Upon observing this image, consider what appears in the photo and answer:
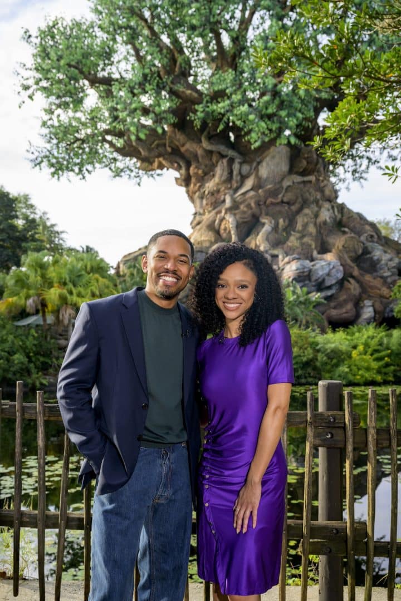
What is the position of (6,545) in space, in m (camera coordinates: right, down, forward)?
(-1.57, 1.98, 4.61)

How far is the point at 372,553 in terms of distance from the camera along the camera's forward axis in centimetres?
322

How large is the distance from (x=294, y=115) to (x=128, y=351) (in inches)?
708

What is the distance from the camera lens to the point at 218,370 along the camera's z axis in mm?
2566

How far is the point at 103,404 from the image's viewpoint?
254 cm

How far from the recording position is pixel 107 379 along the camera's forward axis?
8.32 ft

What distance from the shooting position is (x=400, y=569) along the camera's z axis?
5.34m

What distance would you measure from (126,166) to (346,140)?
2232 centimetres

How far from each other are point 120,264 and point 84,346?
2073cm

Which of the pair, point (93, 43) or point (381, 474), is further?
point (93, 43)

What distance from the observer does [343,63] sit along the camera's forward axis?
4.80m

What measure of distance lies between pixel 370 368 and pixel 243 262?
14918 mm

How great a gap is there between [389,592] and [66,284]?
1480 cm

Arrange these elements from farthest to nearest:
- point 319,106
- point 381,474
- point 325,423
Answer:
point 319,106 > point 381,474 > point 325,423

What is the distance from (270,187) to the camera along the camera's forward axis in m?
22.3

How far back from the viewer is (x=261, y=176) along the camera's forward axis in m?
22.2

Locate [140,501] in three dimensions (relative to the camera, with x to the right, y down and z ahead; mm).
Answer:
(-264, 885, 2508)

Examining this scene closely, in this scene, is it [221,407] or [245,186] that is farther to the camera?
[245,186]

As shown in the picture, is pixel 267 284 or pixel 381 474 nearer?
pixel 267 284

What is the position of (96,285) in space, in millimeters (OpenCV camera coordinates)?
(-3182, -452, 17438)

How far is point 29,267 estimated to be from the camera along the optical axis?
1745 centimetres

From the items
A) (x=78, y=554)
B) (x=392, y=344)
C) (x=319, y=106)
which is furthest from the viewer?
(x=319, y=106)

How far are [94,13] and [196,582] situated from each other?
2071cm
